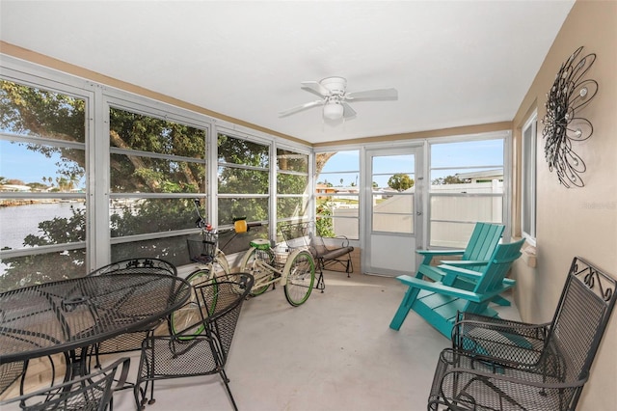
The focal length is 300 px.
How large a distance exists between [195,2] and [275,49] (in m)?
0.61

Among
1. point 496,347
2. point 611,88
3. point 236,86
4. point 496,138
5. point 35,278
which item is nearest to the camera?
point 611,88

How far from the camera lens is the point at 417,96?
3.08 metres

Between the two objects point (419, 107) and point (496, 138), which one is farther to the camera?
point (496, 138)

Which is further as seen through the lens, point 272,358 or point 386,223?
point 386,223

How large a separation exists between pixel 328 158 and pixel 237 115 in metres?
2.32

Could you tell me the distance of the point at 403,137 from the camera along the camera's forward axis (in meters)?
4.89

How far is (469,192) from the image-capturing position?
14.7 feet

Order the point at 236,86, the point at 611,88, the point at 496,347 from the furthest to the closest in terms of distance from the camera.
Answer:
the point at 236,86
the point at 496,347
the point at 611,88

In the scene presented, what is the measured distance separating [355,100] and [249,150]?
7.13 ft

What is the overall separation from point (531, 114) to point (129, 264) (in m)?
4.01

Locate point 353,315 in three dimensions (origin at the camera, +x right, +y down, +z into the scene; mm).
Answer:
(512, 1251, 3398)

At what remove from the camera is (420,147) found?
479 centimetres

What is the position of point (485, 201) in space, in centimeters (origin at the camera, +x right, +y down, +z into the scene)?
(260, -6, 436)

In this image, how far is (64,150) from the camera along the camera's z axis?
2.36m

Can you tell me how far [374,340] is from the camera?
2814 millimetres

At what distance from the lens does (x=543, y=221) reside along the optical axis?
7.45 ft

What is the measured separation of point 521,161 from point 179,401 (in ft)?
13.9

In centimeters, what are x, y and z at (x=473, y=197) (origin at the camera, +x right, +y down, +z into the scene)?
(247, -12, 445)

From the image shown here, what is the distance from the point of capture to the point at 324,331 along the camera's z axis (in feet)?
9.82

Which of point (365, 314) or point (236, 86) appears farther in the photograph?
point (365, 314)

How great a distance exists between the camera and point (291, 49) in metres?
2.09

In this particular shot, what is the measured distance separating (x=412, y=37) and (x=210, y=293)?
95.9 inches
